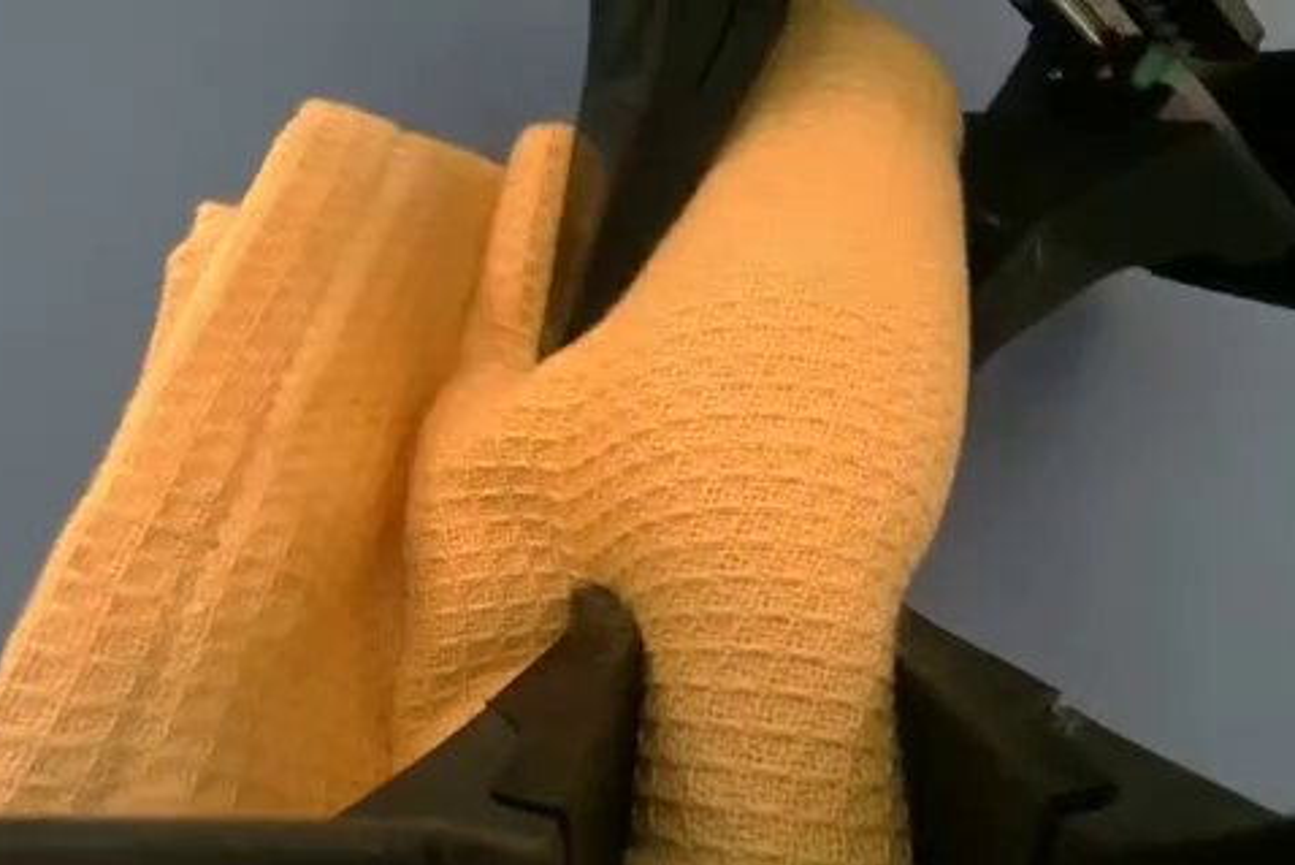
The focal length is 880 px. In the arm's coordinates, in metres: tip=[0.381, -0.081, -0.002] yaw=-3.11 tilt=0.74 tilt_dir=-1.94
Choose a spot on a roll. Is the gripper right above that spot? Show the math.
Roll: at (735, 489)
Where the gripper would land: (741, 653)
Gap right in the picture ~ -0.013 m
Gap up in the picture ~ 0.011 m
Picture right, in the arm's axes = (cos(yaw), sin(yaw)) = (cos(-3.11), sin(-3.11)) = (-1.000, -0.032)
Picture up, in the arm's axes = (-sin(yaw), cos(yaw)) = (0.032, -1.000)
Move = gap right * picture right + gap up * picture up = -0.013 * (-1.000, -0.032) + 0.011 * (0.032, -1.000) = (0.013, -0.011) m
Target = tip + move = (0.381, -0.081) + (0.013, -0.011) = (0.394, -0.092) m
Length of the move = sqrt(0.013**2 + (-0.011)**2) = 0.017 m
Lined up (within 0.02 m)? 0.017 < 0.02, so yes
